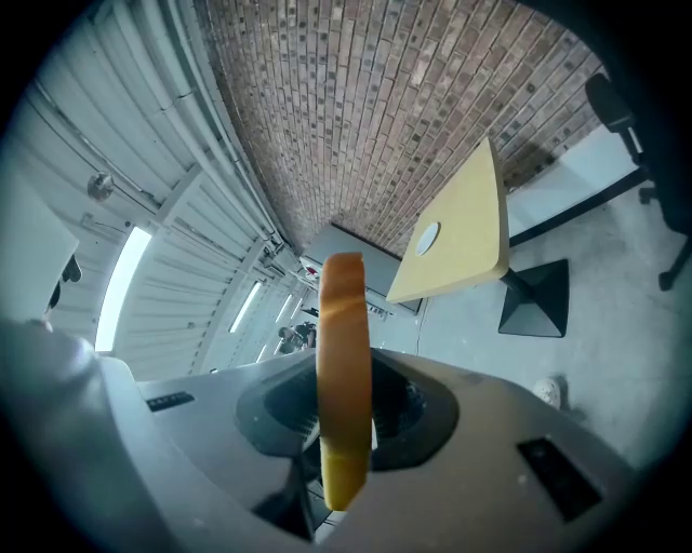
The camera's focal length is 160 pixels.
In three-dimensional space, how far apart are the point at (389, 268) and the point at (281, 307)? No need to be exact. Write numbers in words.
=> four hundred two centimetres
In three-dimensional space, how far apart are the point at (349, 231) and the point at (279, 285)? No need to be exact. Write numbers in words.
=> three hundred sixty-three centimetres
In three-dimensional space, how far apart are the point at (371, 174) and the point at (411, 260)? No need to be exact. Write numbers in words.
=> seventy-nine centimetres
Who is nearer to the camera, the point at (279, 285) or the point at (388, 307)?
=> the point at (388, 307)
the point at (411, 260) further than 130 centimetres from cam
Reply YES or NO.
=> NO
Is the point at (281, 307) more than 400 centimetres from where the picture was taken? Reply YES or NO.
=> YES
